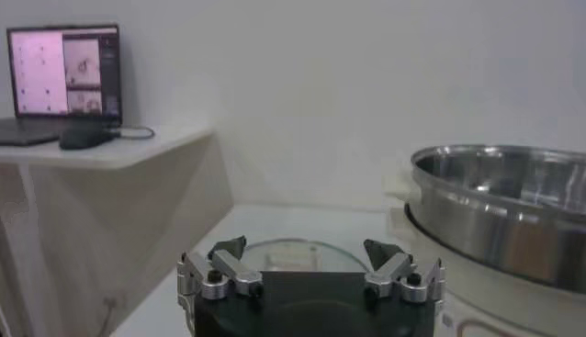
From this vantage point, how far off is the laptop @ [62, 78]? About 82.9 cm.
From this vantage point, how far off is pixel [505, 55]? About 64.2 cm.
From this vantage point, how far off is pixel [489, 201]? About 28.9 cm.
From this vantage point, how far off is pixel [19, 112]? About 87.1 cm.
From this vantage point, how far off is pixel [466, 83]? About 67.1 cm.
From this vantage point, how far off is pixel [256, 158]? About 80.8 cm.
